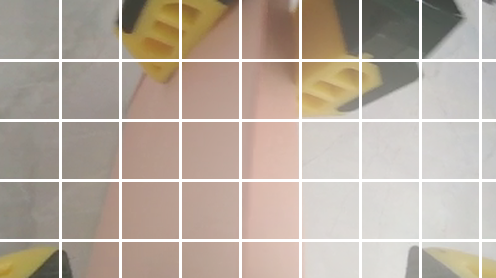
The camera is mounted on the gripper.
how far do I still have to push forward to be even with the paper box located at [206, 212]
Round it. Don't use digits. one centimetre
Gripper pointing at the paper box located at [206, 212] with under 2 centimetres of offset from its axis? yes
